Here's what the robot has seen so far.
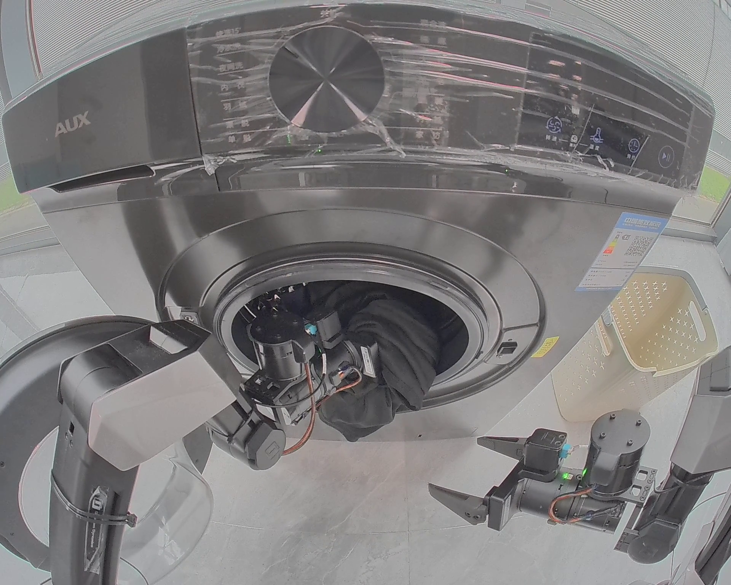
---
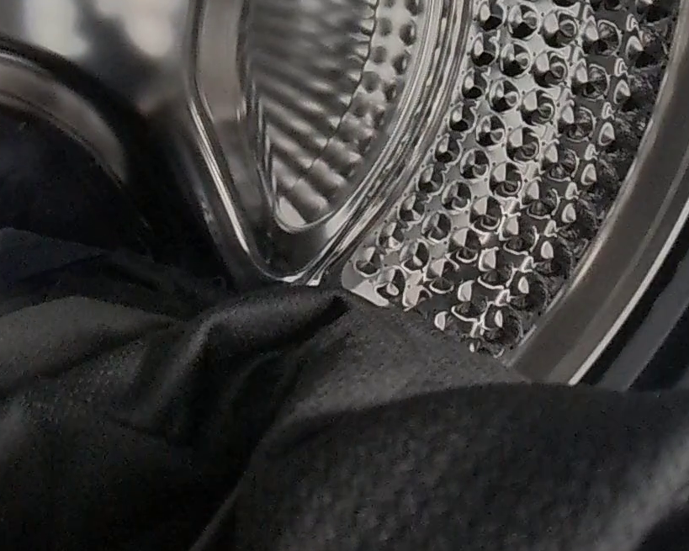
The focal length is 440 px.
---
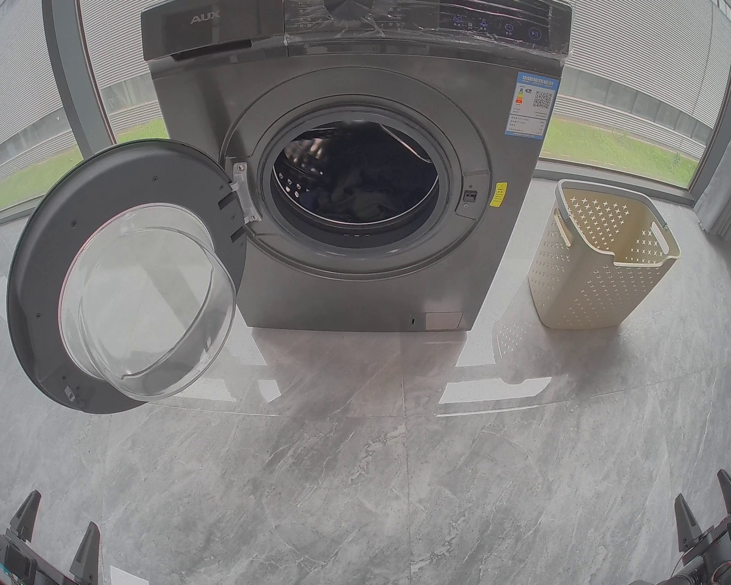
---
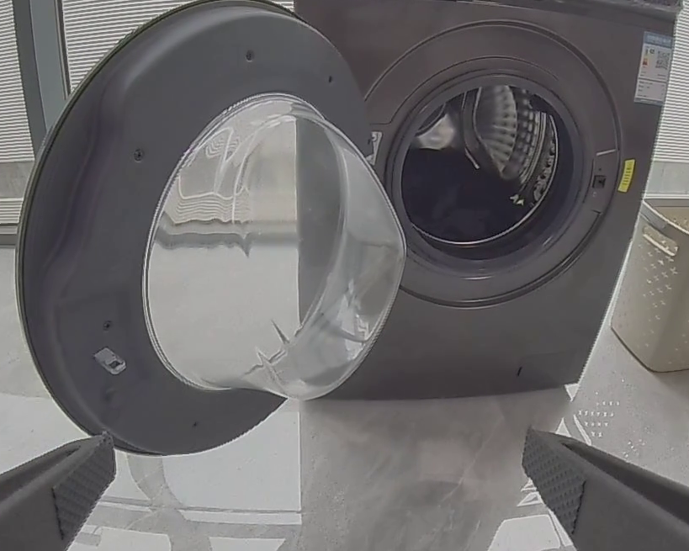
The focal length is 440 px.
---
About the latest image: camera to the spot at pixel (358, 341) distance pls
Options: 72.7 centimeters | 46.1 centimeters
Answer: 46.1 centimeters
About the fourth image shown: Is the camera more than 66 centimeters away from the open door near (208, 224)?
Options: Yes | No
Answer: No
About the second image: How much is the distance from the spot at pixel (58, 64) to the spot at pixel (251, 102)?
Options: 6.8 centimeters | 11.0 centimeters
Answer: 11.0 centimeters
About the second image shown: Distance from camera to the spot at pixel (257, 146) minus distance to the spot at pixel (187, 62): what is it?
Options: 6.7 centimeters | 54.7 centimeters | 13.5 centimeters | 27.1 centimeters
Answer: 6.7 centimeters
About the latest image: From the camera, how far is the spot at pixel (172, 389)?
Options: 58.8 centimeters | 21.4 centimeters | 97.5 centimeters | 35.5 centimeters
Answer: 35.5 centimeters
